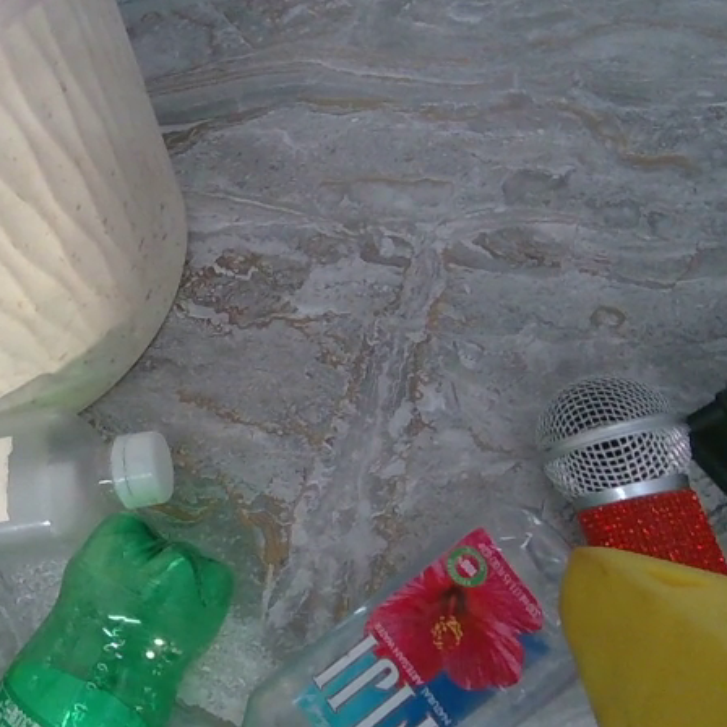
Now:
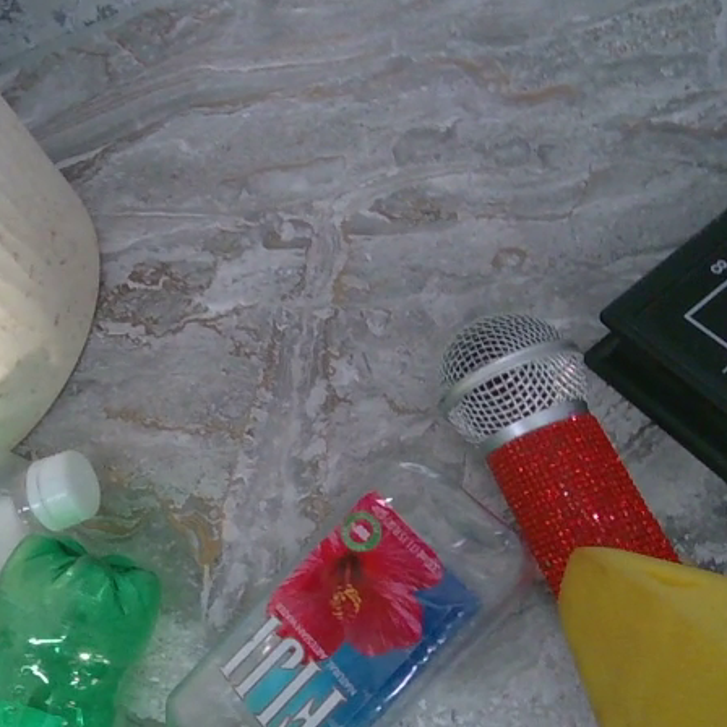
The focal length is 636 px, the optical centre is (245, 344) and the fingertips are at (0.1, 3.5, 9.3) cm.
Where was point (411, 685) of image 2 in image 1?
[503, 724]
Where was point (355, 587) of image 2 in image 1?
[458, 619]
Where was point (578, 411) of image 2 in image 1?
[682, 485]
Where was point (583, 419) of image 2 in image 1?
[685, 494]
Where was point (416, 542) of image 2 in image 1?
[518, 586]
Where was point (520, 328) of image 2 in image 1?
[637, 395]
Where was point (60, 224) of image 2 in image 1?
[167, 198]
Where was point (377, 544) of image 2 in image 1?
[482, 582]
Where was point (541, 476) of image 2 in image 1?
[636, 541]
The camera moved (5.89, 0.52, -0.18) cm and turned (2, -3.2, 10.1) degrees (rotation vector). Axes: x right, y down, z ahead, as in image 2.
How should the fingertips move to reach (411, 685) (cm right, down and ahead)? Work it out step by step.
In image 1: (503, 724)
Lens distortion: small
Corrected for the turn = (503, 724) rotated by (-2, 3.2, -10.1) degrees = (620, 709)
Disparity in x = 620 - 411 = 209 px
Pixels from centre = 620 - 245 = 375 px
Depth = (focal length · move right - pixels from centre · move ahead) / disparity = (636 · 5.89 - 375 · (-0.18)) / 209 = (3746.04 - (-67.5)) / 209 = 3813.54 / 209 = 18.2 cm
Right of the camera = (x - centre x) · depth / focal length = (411 - 245) · 18.2 / 636 = 4.8 cm
Down from the camera = (y - centre y) · depth / focal length = (685 - 344) · 18.2 / 636 = 9.8 cm
From the fingertips = (right, down, depth) - fingertips = (4.8, 9.8, 18.2) - (0.1, 3.5, 9.3) = (4.7, 6.3, 8.9) cm
Between the fingers? no
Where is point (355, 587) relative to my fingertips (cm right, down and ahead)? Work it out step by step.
In image 1: (458, 619)
Lens distortion: small
Corrected for the turn = (458, 619) rotated by (-2, 3.2, -10.1) degrees = (551, 606)
Disparity in x = 551 - 355 = 196 px
Pixels from centre = 551 - 245 = 306 px
Depth = (focal length · move right - pixels from centre · move ahead) / disparity = (636 · 5.89 - 306 · (-0.18)) / 196 = (3746.04 - (-55.08)) / 196 = 3801.12 / 196 = 19.4 cm
Right of the camera = (x - centre x) · depth / focal length = (355 - 245) · 19.4 / 636 = 3.4 cm
Down from the camera = (y - centre y) · depth / focal length = (587 - 344) · 19.4 / 636 = 7.4 cm
From the fingertips = (right, down, depth) - fingertips = (3.4, 7.4, 19.4) - (0.1, 3.5, 9.3) = (3.3, 3.9, 10.1) cm
Between the fingers? no
